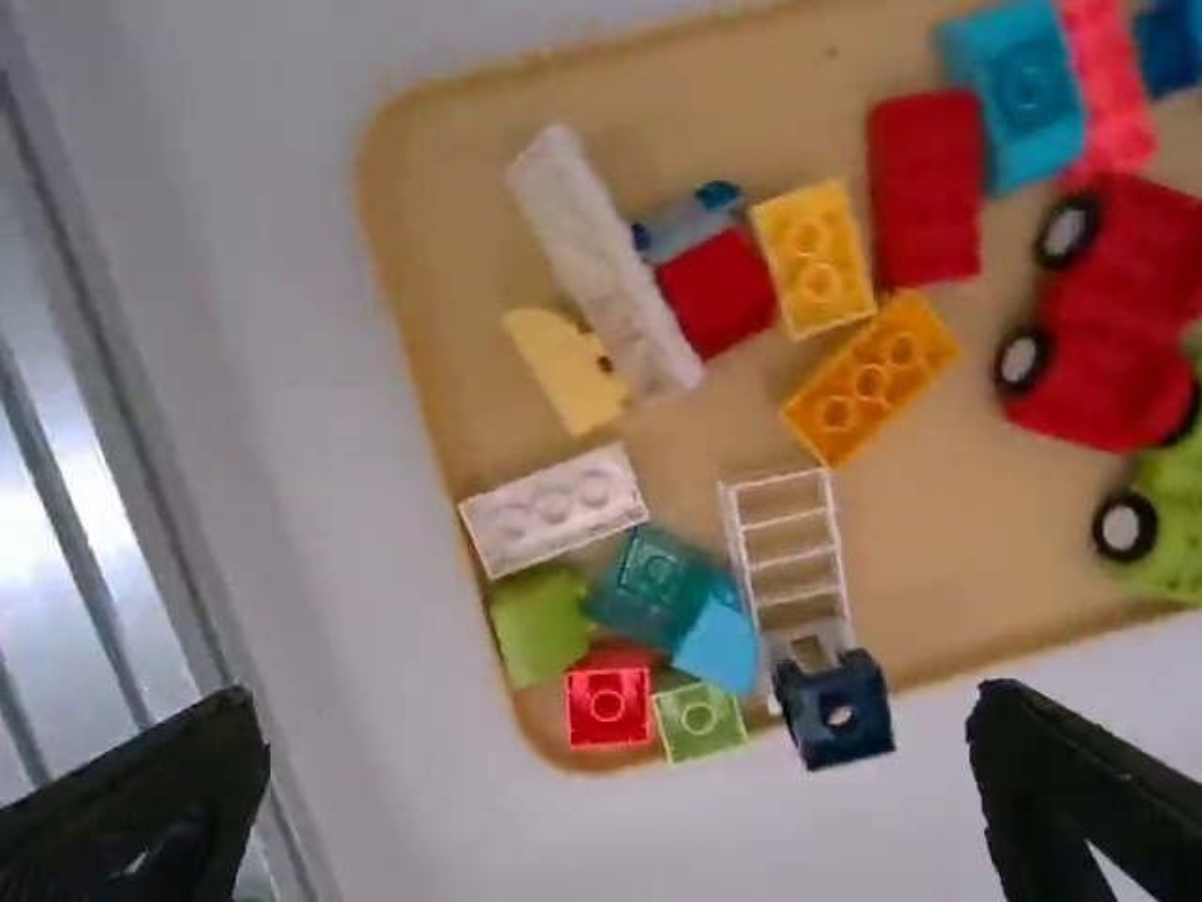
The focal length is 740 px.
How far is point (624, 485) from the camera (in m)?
0.28
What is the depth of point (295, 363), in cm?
27.0
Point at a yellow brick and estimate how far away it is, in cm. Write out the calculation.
Pixel: (812, 260)
Endpoints: (794, 191), (837, 326)
Size in the image = √((837 - 794)² + (326 - 191)²) = 142 px
Real size ≈ 4.8 cm
Distance = focal length · real size / size in the image = 740 · 4.8 / 142 = 25.0 cm
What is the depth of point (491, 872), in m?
0.32
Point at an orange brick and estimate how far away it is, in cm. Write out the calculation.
Pixel: (874, 376)
Endpoints: (802, 442), (934, 317)
Size in the image = √((934 - 802)² + (442 - 317)²) = 182 px
Real size ≈ 6.6 cm
Distance = focal length · real size / size in the image = 740 · 6.6 / 182 = 26.8 cm
